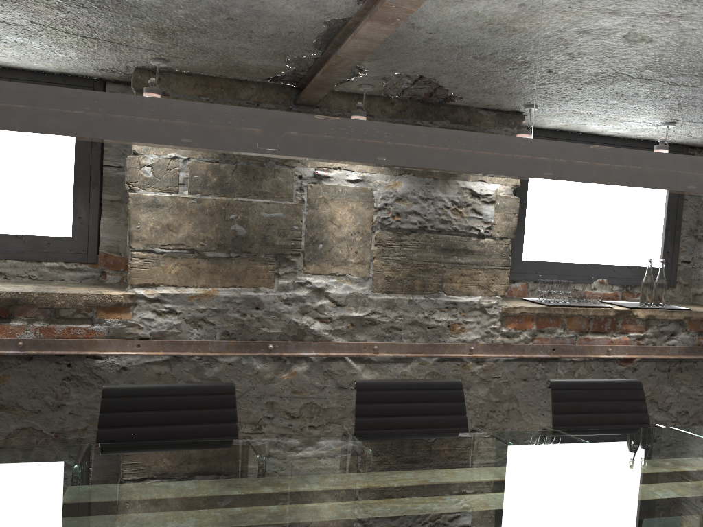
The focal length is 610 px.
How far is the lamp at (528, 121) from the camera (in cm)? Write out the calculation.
Edge pixels: (530, 103), (524, 138)
Actual span ≈ 18.6 cm
Span in the image = √((530 - 524)² + (138 - 103)²) = 36 px
Depth = focal length × actual span / span in the image = 610 × 18.6 / 36 = 315.2 cm
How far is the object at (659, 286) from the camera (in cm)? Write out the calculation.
Edge pixels: (662, 259), (658, 307)
Actual span ≈ 29.9 cm
Span in the image = √((662 - 658)² + (307 - 259)²) = 48 px
Depth = focal length × actual span / span in the image = 610 × 29.9 / 48 = 380.0 cm
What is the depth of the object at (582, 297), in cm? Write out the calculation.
Edge pixels: (567, 298), (602, 305)
Actual span ≈ 21.9 cm
Span in the image = √((602 - 567)² + (305 - 298)²) = 36 px
Depth = focal length × actual span / span in the image = 610 × 21.9 / 36 = 371.1 cm
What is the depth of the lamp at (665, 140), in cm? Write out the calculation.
Edge pixels: (669, 121), (660, 152)
Actual span ≈ 18.6 cm
Span in the image = √((669 - 660)² + (152 - 121)²) = 32 px
Depth = focal length × actual span / span in the image = 610 × 18.6 / 32 = 354.6 cm
